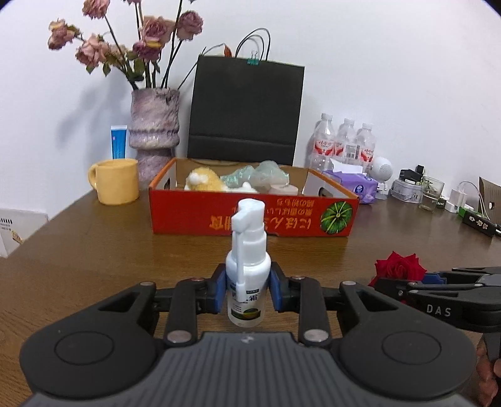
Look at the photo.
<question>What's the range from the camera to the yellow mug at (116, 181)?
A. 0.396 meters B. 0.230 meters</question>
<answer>A.</answer>
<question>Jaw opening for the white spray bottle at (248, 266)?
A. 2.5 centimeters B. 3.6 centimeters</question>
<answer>A.</answer>
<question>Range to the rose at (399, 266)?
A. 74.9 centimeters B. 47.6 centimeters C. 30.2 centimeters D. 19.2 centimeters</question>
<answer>D.</answer>
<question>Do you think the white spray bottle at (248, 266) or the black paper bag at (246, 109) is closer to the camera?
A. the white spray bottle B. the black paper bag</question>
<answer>A.</answer>
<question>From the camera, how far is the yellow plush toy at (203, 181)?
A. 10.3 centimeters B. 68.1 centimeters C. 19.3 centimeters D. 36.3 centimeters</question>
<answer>D.</answer>
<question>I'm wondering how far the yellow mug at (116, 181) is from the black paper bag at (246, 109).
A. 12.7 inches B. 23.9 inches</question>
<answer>A.</answer>
